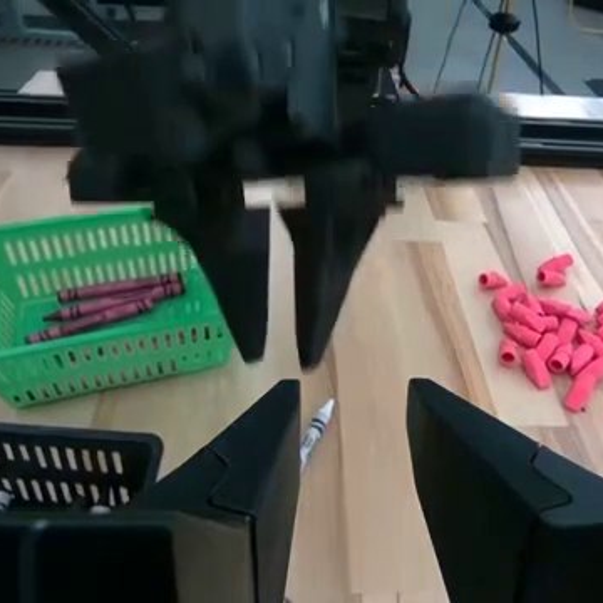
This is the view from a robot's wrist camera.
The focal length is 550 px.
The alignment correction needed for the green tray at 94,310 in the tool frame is 152 mm to the left and 72 mm down.
